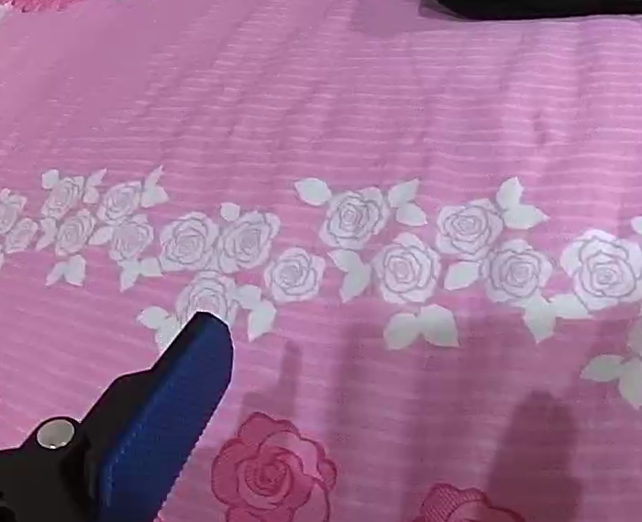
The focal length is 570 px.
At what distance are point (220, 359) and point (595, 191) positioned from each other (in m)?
0.133

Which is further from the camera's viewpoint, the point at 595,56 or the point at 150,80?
the point at 150,80

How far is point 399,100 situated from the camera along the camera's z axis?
226mm

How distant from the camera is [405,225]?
19.0cm

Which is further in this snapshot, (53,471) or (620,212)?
(620,212)

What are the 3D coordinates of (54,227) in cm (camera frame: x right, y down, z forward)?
(-12.6, -1.0, 24.4)

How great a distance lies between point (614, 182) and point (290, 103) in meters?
0.142

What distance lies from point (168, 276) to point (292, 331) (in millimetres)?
58

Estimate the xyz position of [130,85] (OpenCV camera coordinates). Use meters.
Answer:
(-0.110, -0.092, 0.295)

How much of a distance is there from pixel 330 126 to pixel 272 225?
0.052 metres

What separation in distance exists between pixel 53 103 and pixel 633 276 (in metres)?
0.322

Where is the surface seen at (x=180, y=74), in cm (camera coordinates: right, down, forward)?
(-7.9, -9.5, 28.5)

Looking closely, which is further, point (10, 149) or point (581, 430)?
point (10, 149)

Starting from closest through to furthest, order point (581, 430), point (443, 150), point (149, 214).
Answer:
point (581, 430) → point (443, 150) → point (149, 214)

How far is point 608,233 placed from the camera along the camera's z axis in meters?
0.163

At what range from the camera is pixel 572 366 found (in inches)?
5.74

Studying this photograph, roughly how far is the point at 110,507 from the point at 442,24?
0.245m

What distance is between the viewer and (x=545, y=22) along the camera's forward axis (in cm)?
22.8

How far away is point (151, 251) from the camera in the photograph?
0.218 m

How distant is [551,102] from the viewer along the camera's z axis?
0.200 meters

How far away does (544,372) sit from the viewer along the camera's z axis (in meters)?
0.147

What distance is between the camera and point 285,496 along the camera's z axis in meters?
0.151

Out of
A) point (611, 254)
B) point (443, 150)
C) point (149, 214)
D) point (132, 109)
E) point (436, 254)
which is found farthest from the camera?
point (132, 109)
